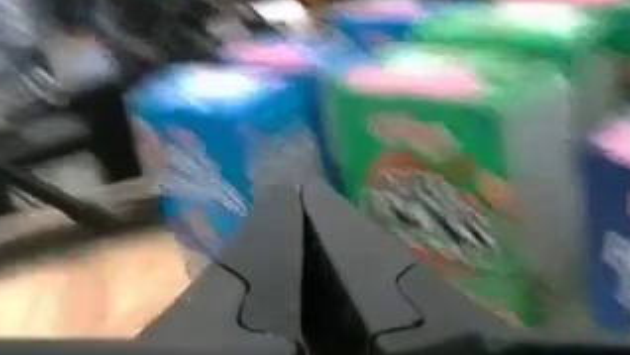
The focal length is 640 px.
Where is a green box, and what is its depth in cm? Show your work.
Location: (541, 30)
Endpoints: (467, 6), (615, 90)
Apparent span = √((615 - 467)² + (90 - 6)²) = 170 px
Actual span ≈ 6.9 cm
Distance from the camera = focal length × actual span / apparent span = 640 × 6.9 / 170 = 26.0 cm
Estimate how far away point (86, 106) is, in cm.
124.4
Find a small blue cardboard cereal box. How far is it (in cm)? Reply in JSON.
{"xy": [224, 129], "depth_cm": 26.9}
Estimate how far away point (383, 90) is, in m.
0.241
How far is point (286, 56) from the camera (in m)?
0.305
